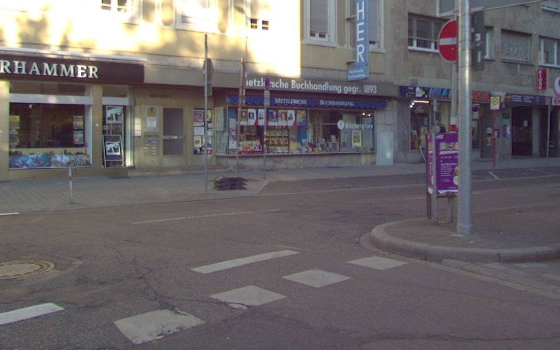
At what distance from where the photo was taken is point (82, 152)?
21.2 metres

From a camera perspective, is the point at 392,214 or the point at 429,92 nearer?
the point at 392,214

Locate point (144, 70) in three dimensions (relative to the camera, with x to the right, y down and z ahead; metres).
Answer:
(-4.40, -3.30, 17.77)

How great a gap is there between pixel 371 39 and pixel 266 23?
5.47 m

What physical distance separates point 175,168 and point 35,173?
16.3ft

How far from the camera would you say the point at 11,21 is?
52.2 feet

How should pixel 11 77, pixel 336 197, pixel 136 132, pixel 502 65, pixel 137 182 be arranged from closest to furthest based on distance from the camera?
pixel 336 197 → pixel 11 77 → pixel 137 182 → pixel 136 132 → pixel 502 65

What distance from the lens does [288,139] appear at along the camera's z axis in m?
22.4

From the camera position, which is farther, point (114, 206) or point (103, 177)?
point (103, 177)

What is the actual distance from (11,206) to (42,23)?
22.4ft

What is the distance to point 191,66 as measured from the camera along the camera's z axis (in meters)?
19.1

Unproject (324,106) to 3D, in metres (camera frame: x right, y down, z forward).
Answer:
(1.83, -2.73, 22.34)

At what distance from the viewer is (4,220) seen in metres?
9.86

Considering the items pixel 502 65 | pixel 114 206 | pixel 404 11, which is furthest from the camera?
pixel 502 65

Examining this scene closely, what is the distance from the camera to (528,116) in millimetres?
30963

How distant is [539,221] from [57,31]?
1449cm

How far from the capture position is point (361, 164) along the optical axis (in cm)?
2390

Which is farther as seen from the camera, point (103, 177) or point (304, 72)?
point (304, 72)

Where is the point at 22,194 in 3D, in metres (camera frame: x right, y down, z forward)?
(-6.34, 0.46, 13.71)

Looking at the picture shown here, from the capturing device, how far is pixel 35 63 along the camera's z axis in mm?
15807

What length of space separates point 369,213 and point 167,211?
384cm

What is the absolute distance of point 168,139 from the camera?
1966 cm

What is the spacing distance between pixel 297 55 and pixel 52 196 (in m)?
11.5
